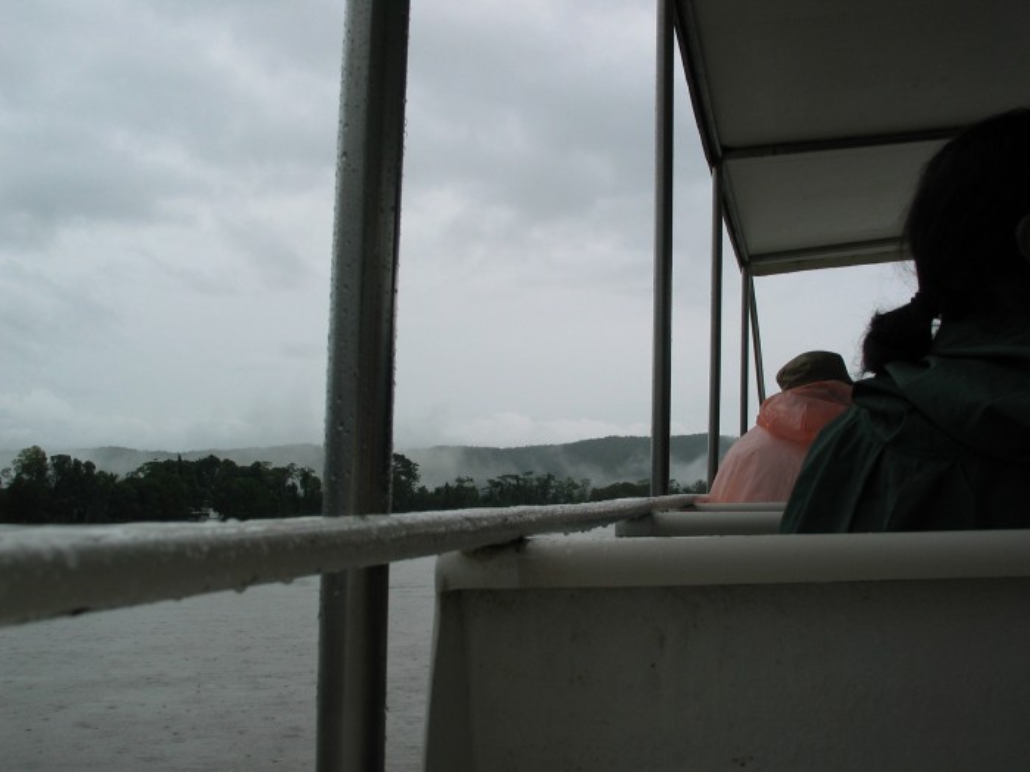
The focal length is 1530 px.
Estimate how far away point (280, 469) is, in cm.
243.7
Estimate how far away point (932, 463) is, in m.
2.712
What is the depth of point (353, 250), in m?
2.432
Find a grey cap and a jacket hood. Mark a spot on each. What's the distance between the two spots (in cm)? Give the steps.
Grey cap: at (812, 369), depth ≈ 458.6 cm
Jacket hood: at (804, 409), depth ≈ 439.0 cm
Difference in the image plane ≈ 13.2 cm
Depth difference = 458.6 − 439.0 = 19.6 cm
Total distance = √(difference in the image plane² + depth difference²) = √(13.2² + 19.6²) = 23.6 cm
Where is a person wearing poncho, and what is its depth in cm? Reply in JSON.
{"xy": [785, 430], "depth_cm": 438.8}
